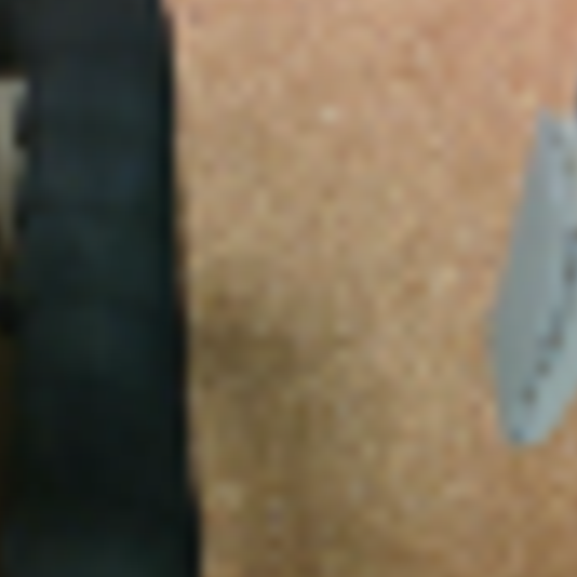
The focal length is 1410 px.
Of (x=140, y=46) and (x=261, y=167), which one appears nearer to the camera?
(x=140, y=46)

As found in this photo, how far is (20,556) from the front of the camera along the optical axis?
196mm

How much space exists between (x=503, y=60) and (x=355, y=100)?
0.159 ft

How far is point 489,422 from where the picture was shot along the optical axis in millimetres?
379

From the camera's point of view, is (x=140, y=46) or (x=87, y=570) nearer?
(x=87, y=570)

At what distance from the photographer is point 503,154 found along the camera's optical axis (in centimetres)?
43.4

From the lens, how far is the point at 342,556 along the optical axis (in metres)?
0.359

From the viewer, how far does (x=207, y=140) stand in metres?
0.446

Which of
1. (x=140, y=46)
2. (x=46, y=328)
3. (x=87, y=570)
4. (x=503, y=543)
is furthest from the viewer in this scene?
(x=503, y=543)

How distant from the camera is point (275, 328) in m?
0.403

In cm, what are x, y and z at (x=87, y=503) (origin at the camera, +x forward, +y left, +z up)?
(19.9, 2.9, -3.1)

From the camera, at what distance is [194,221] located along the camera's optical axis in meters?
0.428

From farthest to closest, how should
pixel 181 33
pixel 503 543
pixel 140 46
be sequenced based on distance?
pixel 181 33, pixel 503 543, pixel 140 46

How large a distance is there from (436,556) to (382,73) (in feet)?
0.555

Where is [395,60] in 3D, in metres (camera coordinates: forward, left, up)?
(0.459, -0.034, 0.073)

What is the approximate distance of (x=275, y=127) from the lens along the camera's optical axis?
0.448 meters

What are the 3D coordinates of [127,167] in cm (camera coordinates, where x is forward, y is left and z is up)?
(23.8, 2.7, 2.0)

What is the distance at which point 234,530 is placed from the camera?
0.365m

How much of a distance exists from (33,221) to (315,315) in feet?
0.589

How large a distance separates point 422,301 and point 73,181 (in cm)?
18.5

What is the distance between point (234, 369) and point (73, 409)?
0.187m

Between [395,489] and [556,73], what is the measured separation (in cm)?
15.5

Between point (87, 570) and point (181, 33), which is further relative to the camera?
point (181, 33)
